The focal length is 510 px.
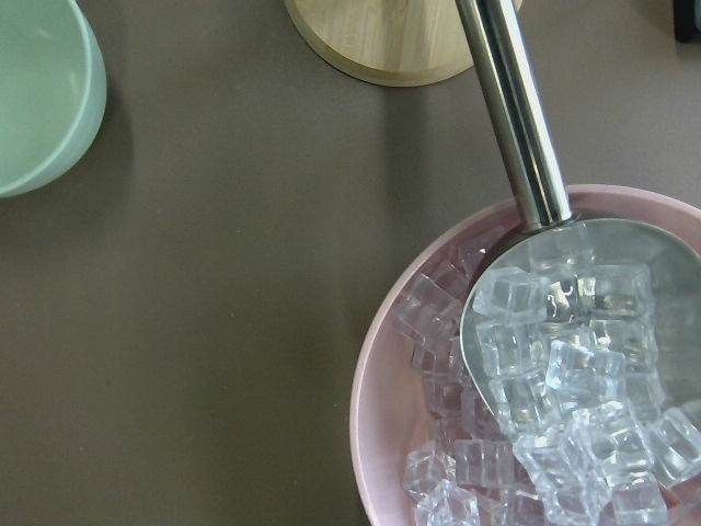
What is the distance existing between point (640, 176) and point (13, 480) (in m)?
0.432

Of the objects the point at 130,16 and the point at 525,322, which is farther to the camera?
the point at 130,16

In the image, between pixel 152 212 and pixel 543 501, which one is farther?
pixel 152 212

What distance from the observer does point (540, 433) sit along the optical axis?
0.733ft

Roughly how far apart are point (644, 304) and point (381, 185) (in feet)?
0.517

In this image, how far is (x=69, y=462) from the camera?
0.315 meters

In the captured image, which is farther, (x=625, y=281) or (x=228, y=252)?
(x=228, y=252)

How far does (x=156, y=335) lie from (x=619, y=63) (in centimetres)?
33.2

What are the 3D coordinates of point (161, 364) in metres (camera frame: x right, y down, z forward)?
(-0.118, 0.064, 0.315)

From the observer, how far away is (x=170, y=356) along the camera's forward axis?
1.033ft

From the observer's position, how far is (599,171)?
30.9 centimetres

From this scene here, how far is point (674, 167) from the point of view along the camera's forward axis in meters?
0.308

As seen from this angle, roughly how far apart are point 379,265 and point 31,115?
0.237m

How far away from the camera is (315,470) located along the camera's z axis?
31.2 centimetres

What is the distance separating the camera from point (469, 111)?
313 millimetres

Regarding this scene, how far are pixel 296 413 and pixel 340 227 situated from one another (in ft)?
0.388

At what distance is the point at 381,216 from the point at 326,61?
102 mm

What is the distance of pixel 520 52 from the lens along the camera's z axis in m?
0.178

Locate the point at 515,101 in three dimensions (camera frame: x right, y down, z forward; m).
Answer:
(0.059, -0.057, 0.182)

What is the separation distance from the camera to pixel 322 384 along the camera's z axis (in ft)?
1.025

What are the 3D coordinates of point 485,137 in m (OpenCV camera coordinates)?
(0.082, -0.076, 0.312)
